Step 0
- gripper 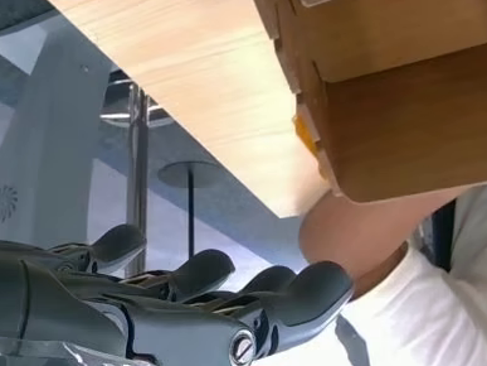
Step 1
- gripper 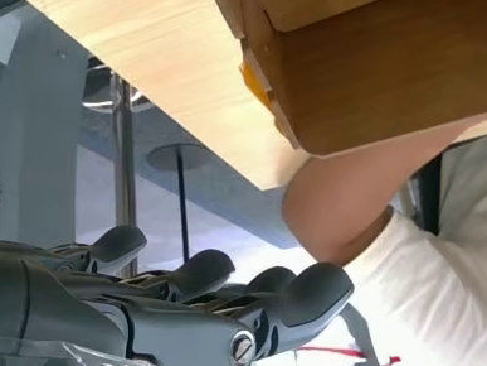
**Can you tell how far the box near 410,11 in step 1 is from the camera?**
I'd say 0.230 metres.

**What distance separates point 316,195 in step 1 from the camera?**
Point 316,195 in step 1 sits about 0.600 metres away.

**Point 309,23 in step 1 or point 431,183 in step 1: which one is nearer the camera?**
It looks like point 309,23 in step 1 is nearer.

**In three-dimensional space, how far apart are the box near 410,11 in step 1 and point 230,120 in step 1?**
The distance is about 0.284 metres.

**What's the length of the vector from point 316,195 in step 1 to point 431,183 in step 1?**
~0.298 metres

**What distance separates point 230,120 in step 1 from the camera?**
Point 230,120 in step 1 sits about 0.502 metres away.

